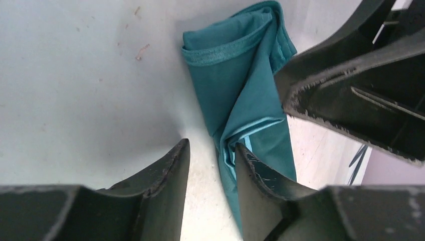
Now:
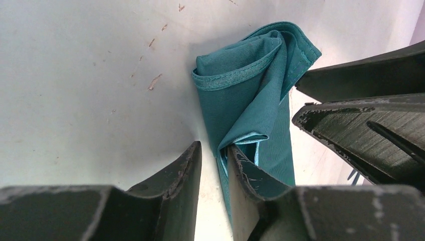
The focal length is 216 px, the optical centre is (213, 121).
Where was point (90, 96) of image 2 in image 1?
[75, 62]
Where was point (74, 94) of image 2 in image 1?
[59, 60]
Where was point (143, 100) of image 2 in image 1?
[131, 70]
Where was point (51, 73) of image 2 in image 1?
[33, 36]
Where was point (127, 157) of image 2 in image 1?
[116, 129]
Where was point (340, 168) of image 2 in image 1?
[341, 152]
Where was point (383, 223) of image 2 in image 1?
on the gripper
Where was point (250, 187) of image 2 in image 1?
on the gripper
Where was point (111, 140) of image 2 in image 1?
[99, 110]
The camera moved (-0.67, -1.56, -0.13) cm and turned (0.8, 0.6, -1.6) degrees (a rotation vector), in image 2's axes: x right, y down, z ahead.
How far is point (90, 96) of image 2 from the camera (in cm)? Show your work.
Same point in image 1: (75, 62)
Lens distortion: small
With the camera's turn undone = (75, 62) rotated by (-0.8, -0.6, 1.6) degrees = (74, 61)
Shift in y = 61 - 96 = -35 px
Pixels from centre = 61 - 121 = -60 px
Depth = (focal length * move down - pixels from centre * move ahead) / shift = (216 * (-1.56) - (-60) * (-0.13)) / (-35) = (-336.96 - 7.8) / (-35) = -344.76 / (-35) = 9.9 cm
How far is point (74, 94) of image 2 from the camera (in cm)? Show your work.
Same point in image 1: (59, 60)
Lens distortion: small
With the camera's turn undone = (59, 60) rotated by (-0.8, -0.6, 1.6) degrees = (58, 58)
Shift in y = 58 - 94 = -36 px
Pixels from centre = 58 - 121 = -63 px
Depth = (focal length * move down - pixels from centre * move ahead) / shift = (216 * (-1.56) - (-63) * (-0.13)) / (-36) = (-336.96 - 8.19) / (-36) = -345.15 / (-36) = 9.6 cm
